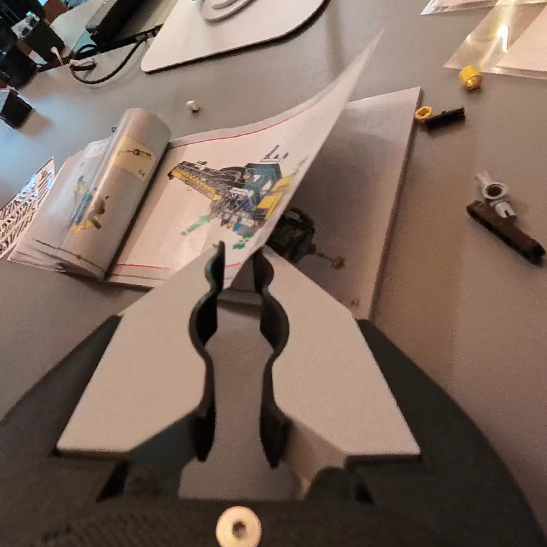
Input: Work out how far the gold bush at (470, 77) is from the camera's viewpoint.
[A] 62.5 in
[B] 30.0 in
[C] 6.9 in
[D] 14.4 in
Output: C
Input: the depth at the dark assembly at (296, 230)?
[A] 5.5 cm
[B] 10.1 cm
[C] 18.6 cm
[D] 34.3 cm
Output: C
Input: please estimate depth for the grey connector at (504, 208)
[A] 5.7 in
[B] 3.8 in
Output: A
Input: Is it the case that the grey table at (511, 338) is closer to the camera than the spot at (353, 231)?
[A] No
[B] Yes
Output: B
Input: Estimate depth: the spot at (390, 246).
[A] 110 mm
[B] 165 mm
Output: B
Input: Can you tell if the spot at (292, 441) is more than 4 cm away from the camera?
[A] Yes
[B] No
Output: A
